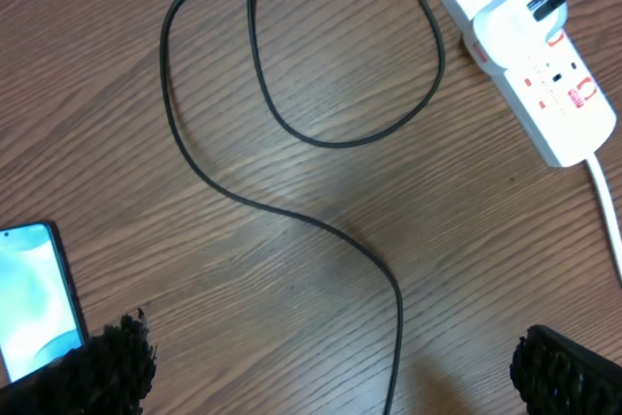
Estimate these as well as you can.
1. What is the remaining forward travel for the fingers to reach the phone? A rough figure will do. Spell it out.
Nineteen centimetres
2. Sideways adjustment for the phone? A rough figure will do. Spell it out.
Left by twenty-eight centimetres
